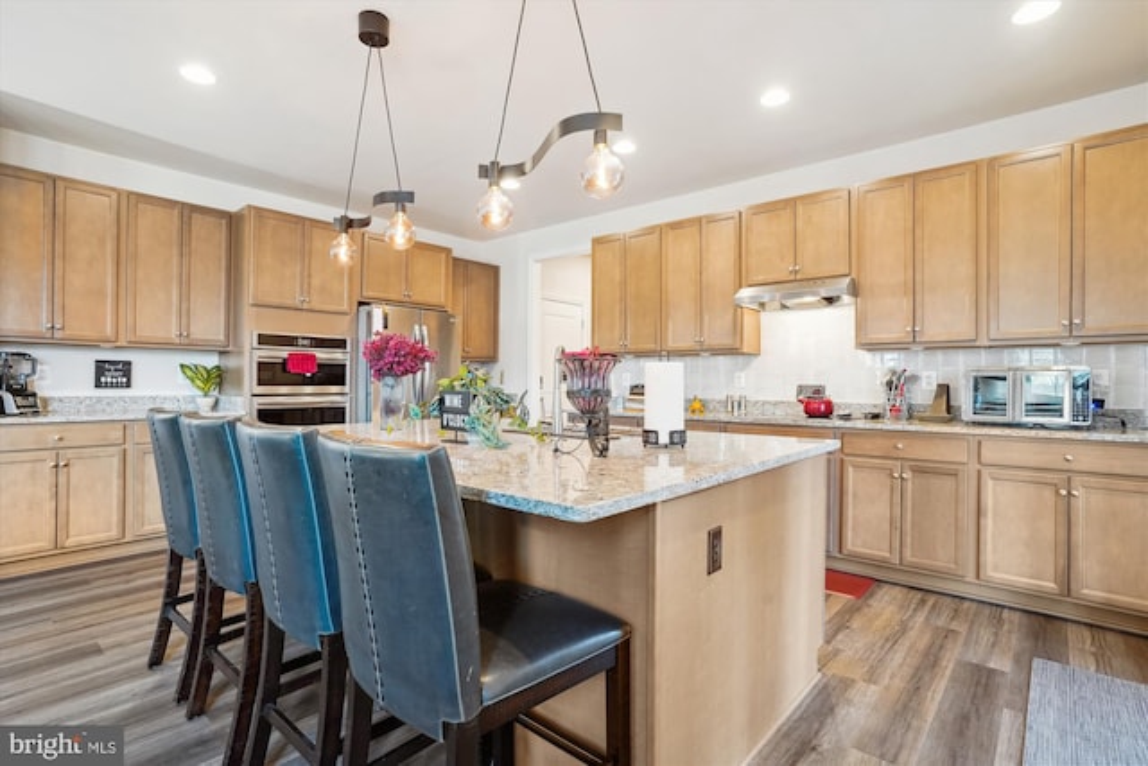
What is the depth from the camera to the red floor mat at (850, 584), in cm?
338.9
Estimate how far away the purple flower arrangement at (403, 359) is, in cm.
244.9
